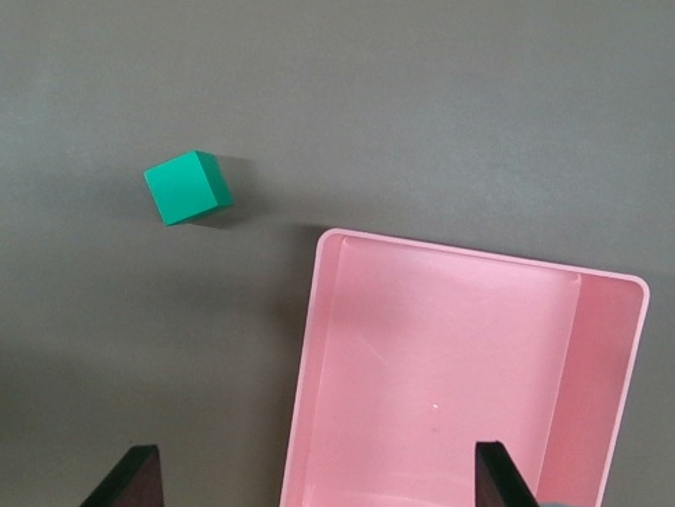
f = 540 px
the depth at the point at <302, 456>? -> 0.480 metres.
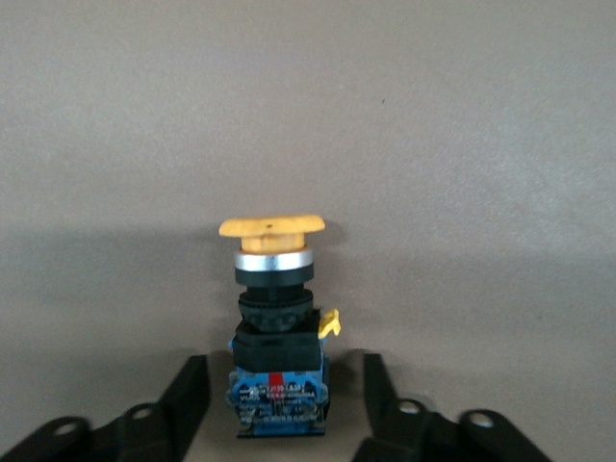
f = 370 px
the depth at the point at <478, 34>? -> 0.151 metres.
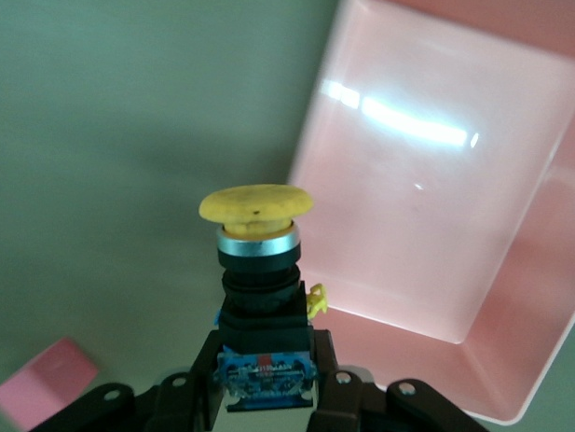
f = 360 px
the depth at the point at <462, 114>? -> 0.335 metres.
